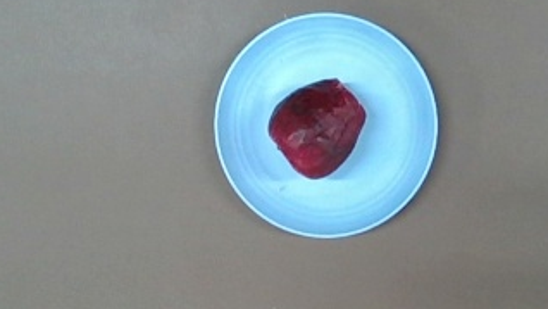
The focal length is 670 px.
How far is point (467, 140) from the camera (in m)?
0.615
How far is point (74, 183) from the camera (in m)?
0.642
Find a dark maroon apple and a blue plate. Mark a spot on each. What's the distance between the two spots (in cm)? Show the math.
Dark maroon apple: at (317, 119), depth ≈ 54.7 cm
Blue plate: at (302, 50), depth ≈ 60.1 cm
Gap across the image ≈ 7.1 cm
Depth gap = 60.1 − 54.7 = 5.4 cm
Distance = √(gap across the image² + depth gap²) = √(7.1² + 5.4²) = 8.9 cm
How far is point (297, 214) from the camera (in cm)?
62.2
